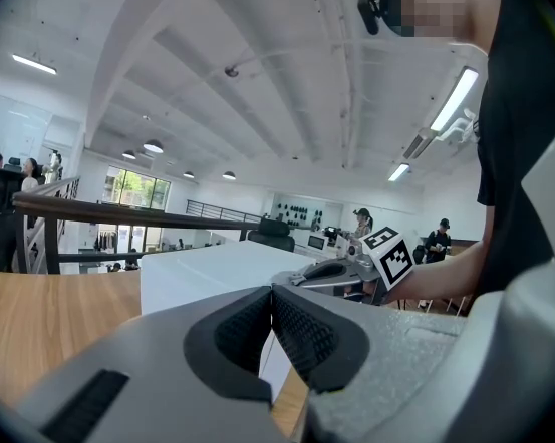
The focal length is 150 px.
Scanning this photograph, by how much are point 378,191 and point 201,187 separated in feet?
23.226

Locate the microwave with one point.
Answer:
(208, 272)

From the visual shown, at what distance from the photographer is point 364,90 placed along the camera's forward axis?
1.855 metres

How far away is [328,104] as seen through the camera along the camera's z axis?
8.240 feet

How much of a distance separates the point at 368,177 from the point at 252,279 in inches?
232.41

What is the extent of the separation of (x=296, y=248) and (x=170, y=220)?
1840 mm

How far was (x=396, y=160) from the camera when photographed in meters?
3.655

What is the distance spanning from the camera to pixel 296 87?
224.2 centimetres

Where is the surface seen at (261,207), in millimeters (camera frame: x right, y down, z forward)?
(-634, -531, 5948)

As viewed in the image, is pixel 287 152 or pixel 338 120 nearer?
pixel 338 120

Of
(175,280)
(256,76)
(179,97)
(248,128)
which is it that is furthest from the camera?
(248,128)

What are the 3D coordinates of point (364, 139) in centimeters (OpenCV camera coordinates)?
(229.3, -208.3, 331.6)

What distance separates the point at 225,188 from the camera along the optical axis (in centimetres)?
605.8

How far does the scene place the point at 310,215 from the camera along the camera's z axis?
5.895m

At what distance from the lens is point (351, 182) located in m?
5.078

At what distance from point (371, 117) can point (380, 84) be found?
90.5cm

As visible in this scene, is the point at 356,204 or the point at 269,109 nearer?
the point at 269,109

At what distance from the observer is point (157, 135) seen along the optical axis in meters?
4.212
